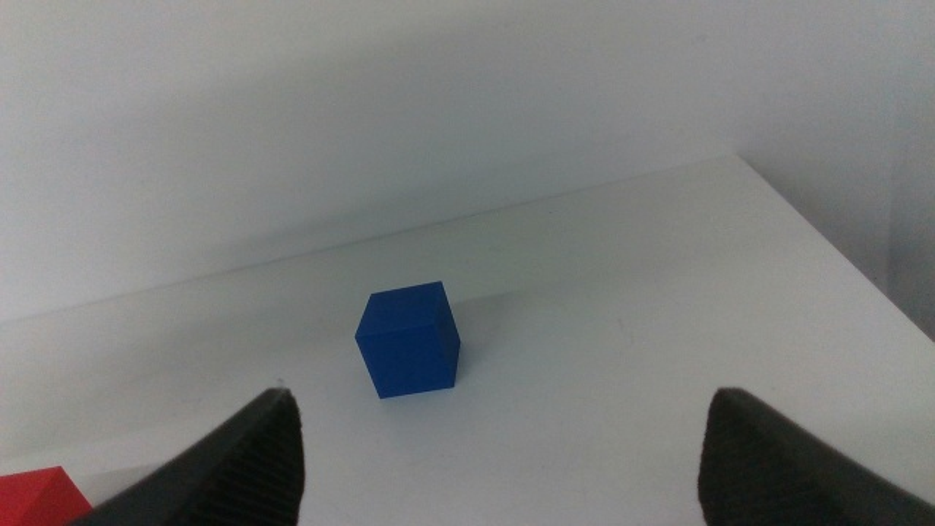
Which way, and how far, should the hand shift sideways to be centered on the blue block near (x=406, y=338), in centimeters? Left by 4.5 centimetres.
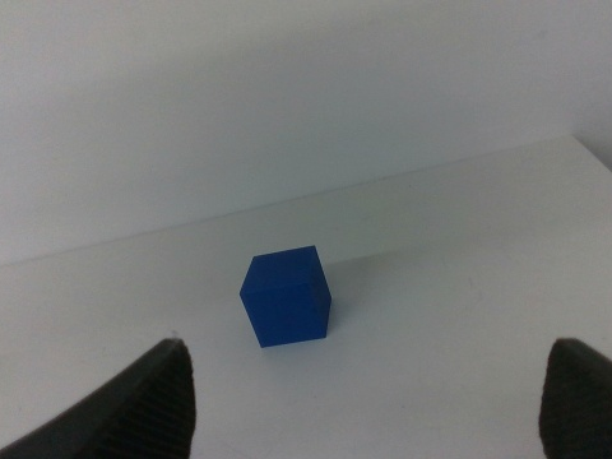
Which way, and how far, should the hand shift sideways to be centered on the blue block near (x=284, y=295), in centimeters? Left by 4.5 centimetres.
